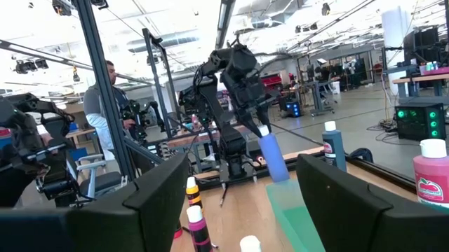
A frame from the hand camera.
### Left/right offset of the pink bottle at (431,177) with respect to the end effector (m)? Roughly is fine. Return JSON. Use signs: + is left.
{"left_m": -0.29}

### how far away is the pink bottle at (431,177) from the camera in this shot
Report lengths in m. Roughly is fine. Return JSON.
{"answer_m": 0.33}

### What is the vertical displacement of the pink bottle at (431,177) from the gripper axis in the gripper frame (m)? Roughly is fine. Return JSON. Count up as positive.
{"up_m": -0.13}

